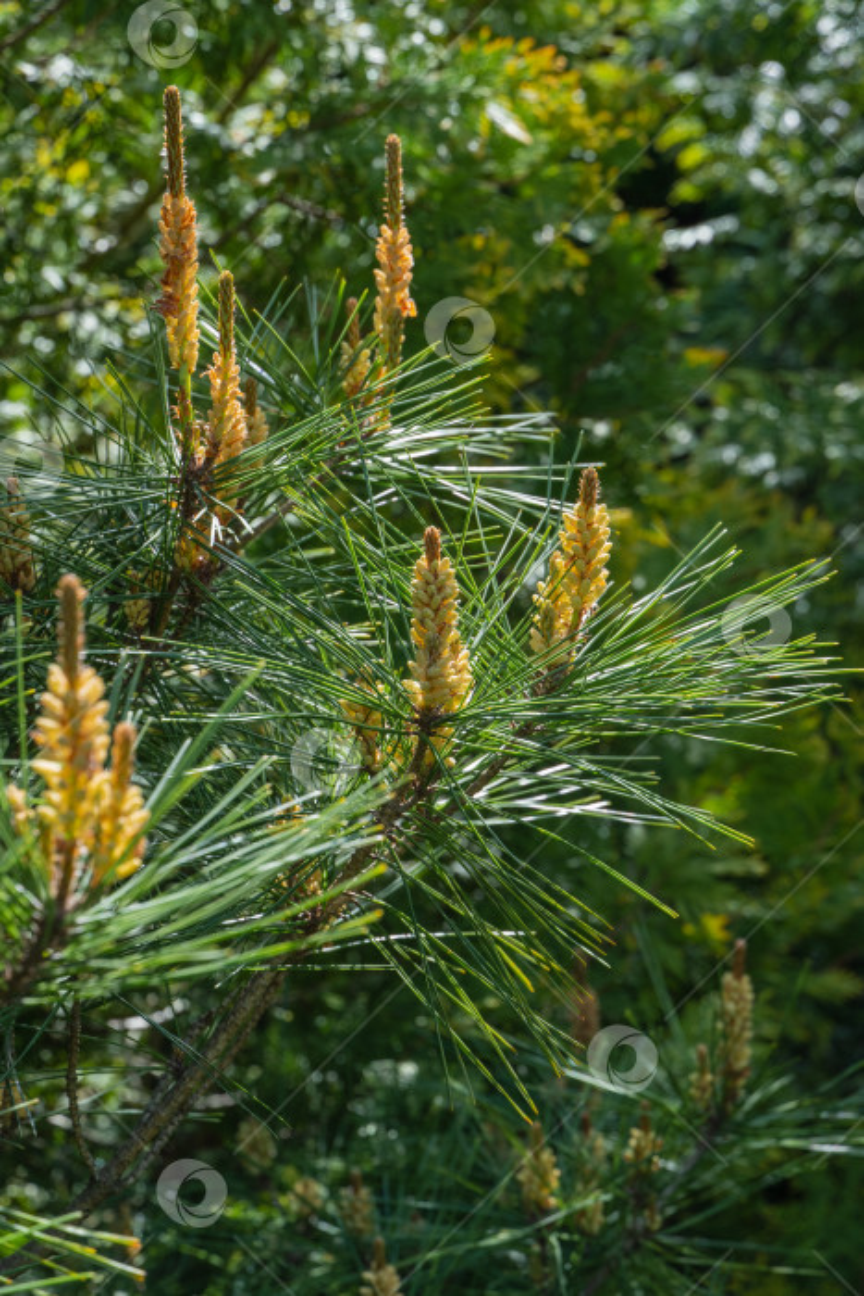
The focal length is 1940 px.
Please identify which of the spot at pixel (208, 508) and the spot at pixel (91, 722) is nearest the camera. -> The spot at pixel (91, 722)
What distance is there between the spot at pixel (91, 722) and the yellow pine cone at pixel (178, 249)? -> 0.215 meters
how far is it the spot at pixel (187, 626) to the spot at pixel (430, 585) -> 0.141 meters
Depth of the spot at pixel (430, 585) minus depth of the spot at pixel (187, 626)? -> -0.107 meters
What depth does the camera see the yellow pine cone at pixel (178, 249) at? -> 0.665 meters
